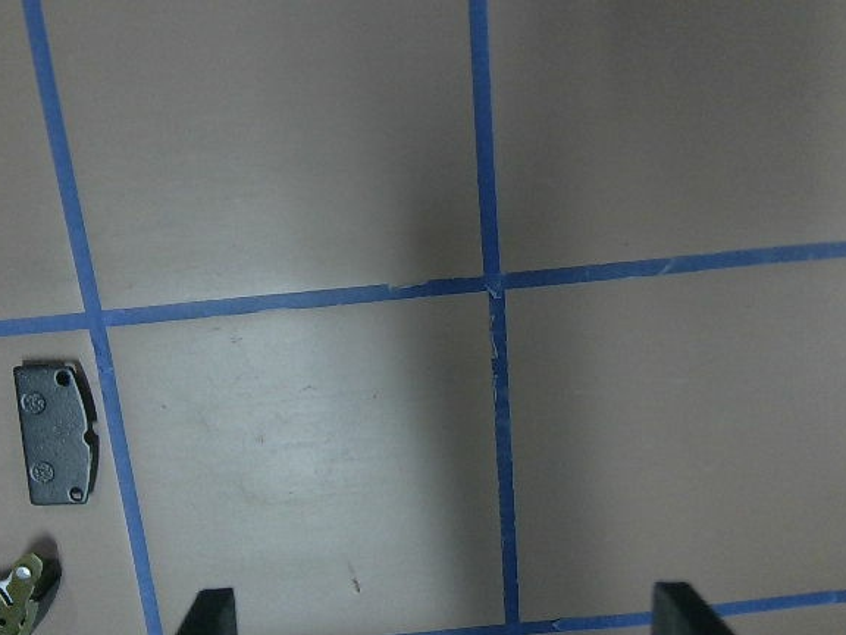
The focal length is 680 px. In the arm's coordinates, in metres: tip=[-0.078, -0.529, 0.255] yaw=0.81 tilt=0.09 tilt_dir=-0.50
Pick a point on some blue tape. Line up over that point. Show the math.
Blue tape: at (134, 532)
Where the gripper would land: (400, 365)
Gap right in the picture: about -0.175 m
Gap up in the picture: about -0.106 m
Picture right, in the arm's axes = (cos(yaw), sin(yaw)) = (cos(0.81), sin(0.81)) = (0.689, 0.724)
Picture up, in the arm's axes = (-sin(yaw), cos(yaw)) = (-0.724, 0.689)
Move = gap right * picture right + gap up * picture up = -0.175 * (0.689, 0.724) + (-0.106) * (-0.724, 0.689) = (-0.044, -0.200) m
New position = tip + move = (-0.078, -0.529) + (-0.044, -0.200) = (-0.122, -0.729) m
Distance to move = sqrt((-0.044)^2 + (-0.200)^2) = 0.205 m
Lined up before moving (within 0.02 m)? 0.205 >= 0.02, so no
